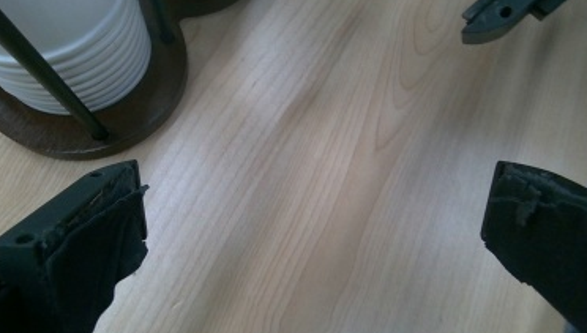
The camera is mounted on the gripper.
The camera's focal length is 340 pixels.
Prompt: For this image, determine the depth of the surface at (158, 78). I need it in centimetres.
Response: About 18 cm

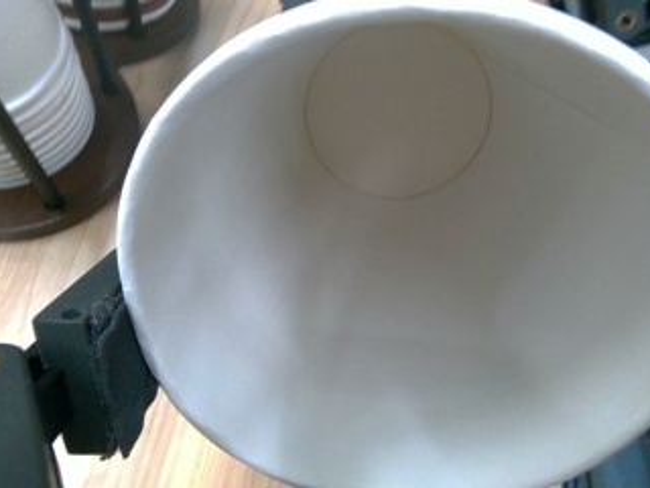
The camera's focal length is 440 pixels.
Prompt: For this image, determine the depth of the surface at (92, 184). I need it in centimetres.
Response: About 20 cm

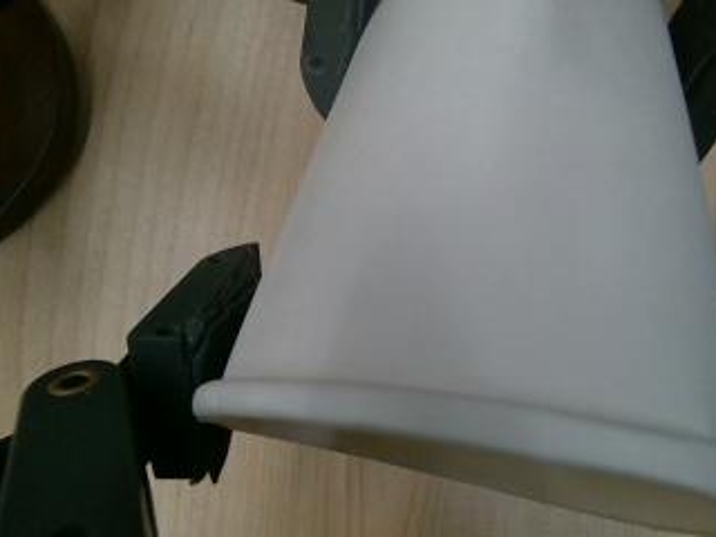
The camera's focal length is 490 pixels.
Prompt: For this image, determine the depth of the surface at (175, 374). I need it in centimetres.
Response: About 7 cm

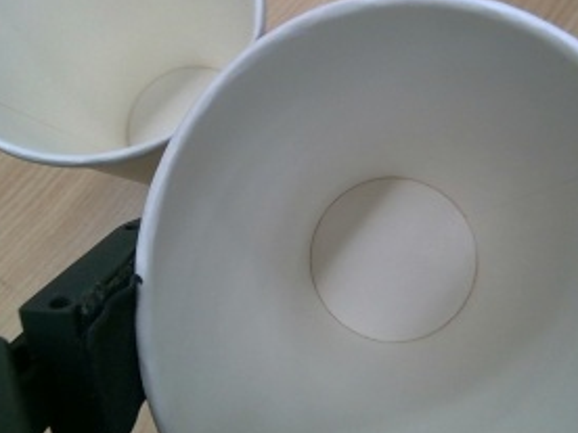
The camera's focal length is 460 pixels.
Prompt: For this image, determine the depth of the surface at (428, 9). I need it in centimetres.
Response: About 7 cm

